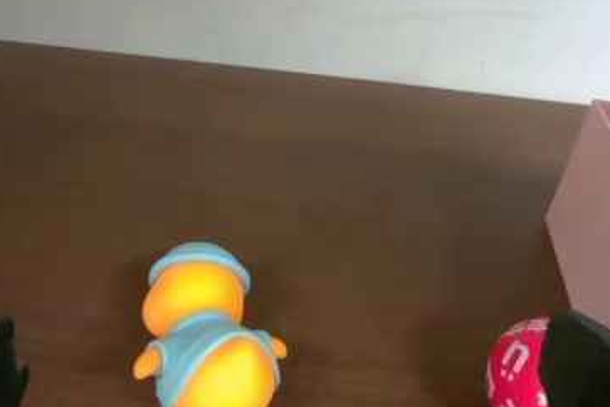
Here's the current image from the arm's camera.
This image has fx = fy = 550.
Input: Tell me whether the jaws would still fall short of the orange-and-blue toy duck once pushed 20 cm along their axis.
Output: nope
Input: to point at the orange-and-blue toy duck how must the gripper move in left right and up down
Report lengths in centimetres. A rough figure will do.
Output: left: 3 cm, down: 12 cm
